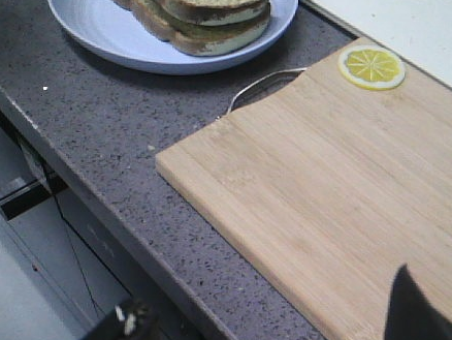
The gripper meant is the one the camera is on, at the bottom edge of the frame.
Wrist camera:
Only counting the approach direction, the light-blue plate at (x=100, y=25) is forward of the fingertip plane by thirty-nine centimetres.
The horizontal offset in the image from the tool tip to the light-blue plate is fifteen centimetres left.
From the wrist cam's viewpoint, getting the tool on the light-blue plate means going up.
